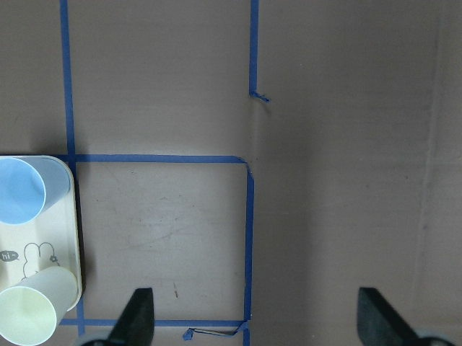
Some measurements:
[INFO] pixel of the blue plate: not in view
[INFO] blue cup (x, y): (22, 191)
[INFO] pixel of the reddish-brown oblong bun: can't see any reddish-brown oblong bun
